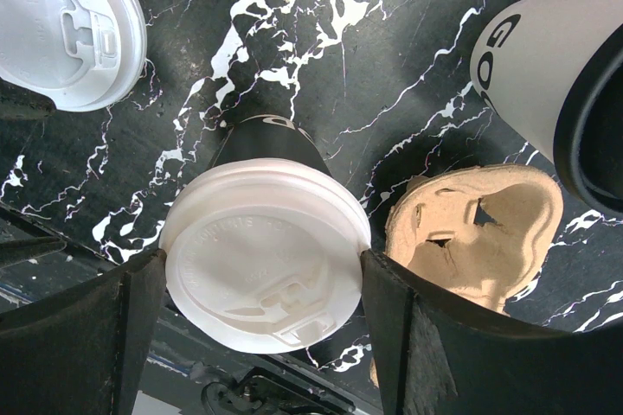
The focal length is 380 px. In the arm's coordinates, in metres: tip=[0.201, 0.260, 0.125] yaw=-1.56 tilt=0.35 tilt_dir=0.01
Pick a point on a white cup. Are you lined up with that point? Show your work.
White cup: at (559, 62)
Where the gripper would land: (261, 255)
Offset right in the image ≈ 0.113 m
Offset up in the image ≈ 0.069 m
Image right, in the arm's axes = (cos(yaw), sin(yaw)) = (cos(-1.56), sin(-1.56)) = (0.011, -1.000)
Image up, in the arm's axes = (-sin(yaw), cos(yaw)) = (1.000, 0.011)
Move = offset right * image right + offset up * image up = 0.113 * (0.011, -1.000) + 0.069 * (1.000, 0.011) = (0.070, -0.112) m
New position = tip + move = (0.201, 0.260) + (0.070, -0.112) = (0.271, 0.148) m
Distance to move = sqrt(0.070^2 + (-0.112)^2) = 0.132 m
Lined up (within 0.02 m)? 0.132 >= 0.02, so no
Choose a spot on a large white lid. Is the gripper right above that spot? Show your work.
Large white lid: at (62, 47)
Where the gripper would land: (261, 255)
Offset right in the image ≈ -0.106 m
Offset up in the image ≈ 0.067 m
Image right, in the arm's axes = (cos(yaw), sin(yaw)) = (cos(-1.56), sin(-1.56)) = (0.011, -1.000)
Image up, in the arm's axes = (-sin(yaw), cos(yaw)) = (1.000, 0.011)
Move = offset right * image right + offset up * image up = -0.106 * (0.011, -1.000) + 0.067 * (1.000, 0.011) = (0.066, 0.107) m
New position = tip + move = (0.201, 0.260) + (0.066, 0.107) = (0.267, 0.367) m
Distance to move = sqrt(0.066^2 + 0.107^2) = 0.126 m
Lined up (within 0.02 m)? 0.126 >= 0.02, so no
